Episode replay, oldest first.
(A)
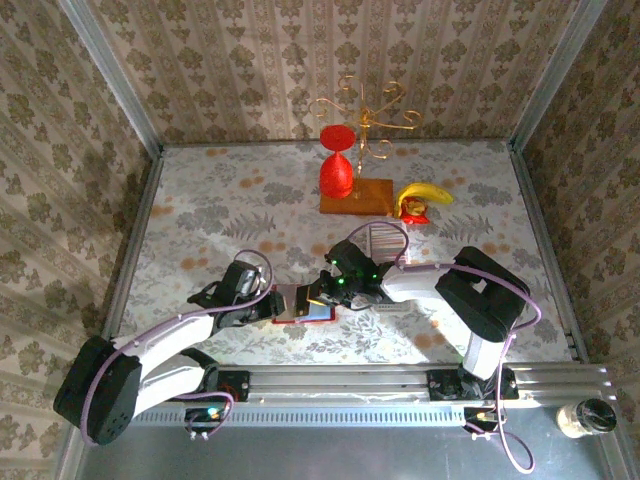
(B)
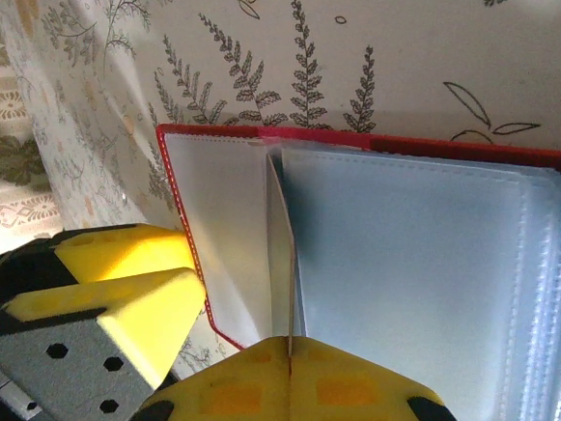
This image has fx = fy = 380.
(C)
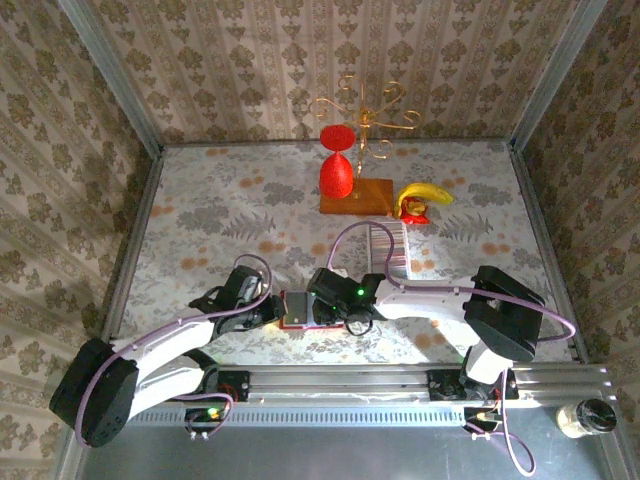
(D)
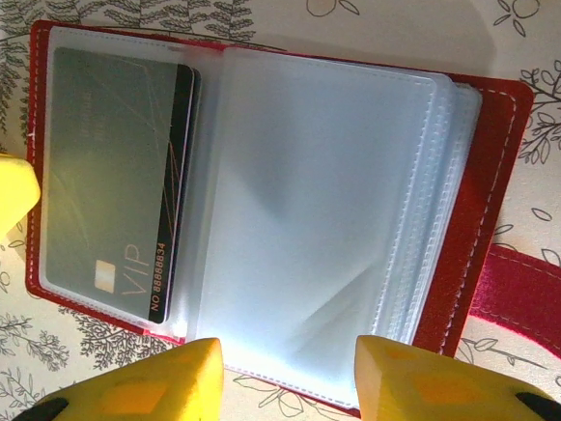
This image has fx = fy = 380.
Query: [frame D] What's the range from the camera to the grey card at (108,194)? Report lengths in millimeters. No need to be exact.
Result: Roughly 128 mm.
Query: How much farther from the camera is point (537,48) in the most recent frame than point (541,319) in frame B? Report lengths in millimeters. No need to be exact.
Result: 24 mm.
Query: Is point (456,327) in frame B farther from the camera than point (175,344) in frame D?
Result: Nope.
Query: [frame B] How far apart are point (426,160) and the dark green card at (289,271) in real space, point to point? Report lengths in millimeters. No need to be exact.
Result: Roughly 56 mm.
